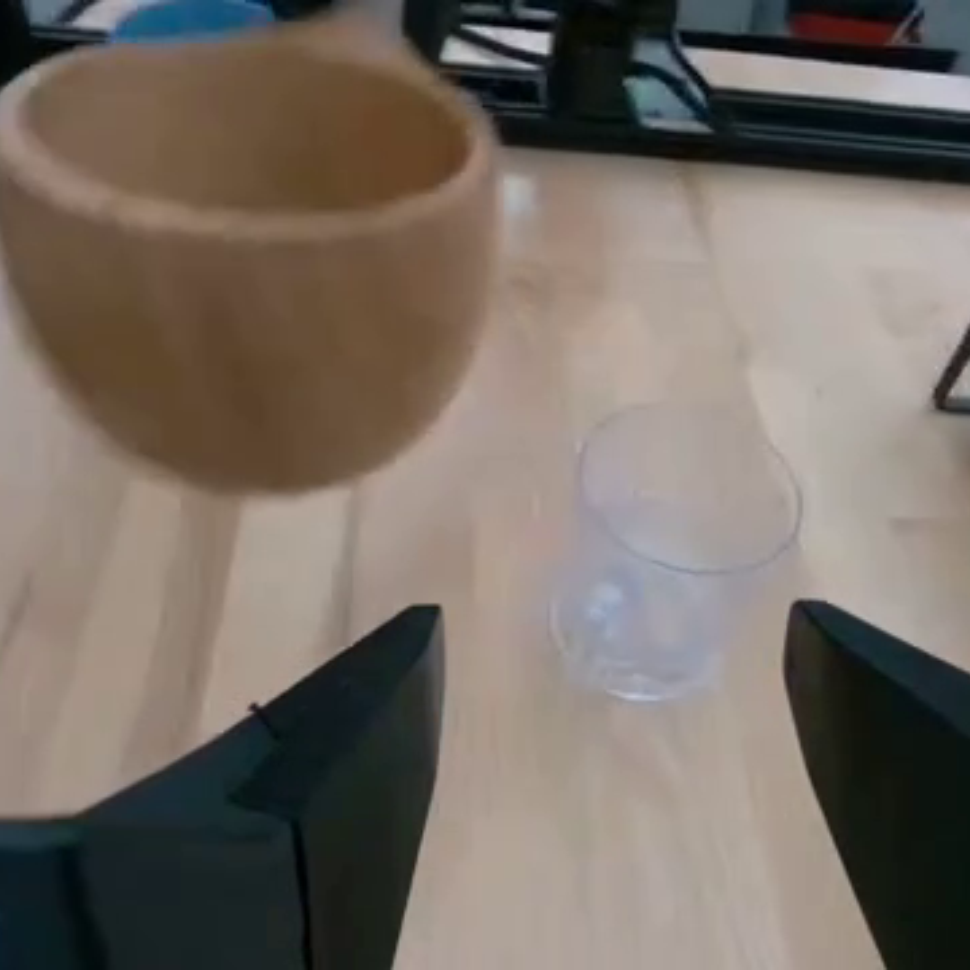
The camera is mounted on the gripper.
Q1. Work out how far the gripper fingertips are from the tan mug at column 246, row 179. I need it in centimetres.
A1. Looks like 14.9 centimetres.

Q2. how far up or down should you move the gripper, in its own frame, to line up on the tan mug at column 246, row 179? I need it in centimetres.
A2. Move the gripper 5.2 centimetres up.

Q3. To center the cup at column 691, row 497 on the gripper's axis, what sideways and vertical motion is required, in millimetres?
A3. You'd move 48 millimetres to the right and 58 millimetres down.

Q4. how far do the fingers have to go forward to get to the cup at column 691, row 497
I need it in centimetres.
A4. About 19.9 centimetres, forward only.

